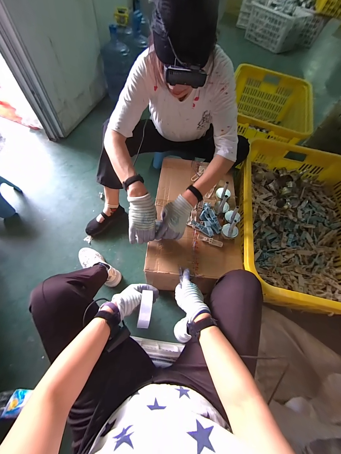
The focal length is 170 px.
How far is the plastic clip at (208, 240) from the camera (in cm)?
65.0
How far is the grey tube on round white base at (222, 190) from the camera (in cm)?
69.6
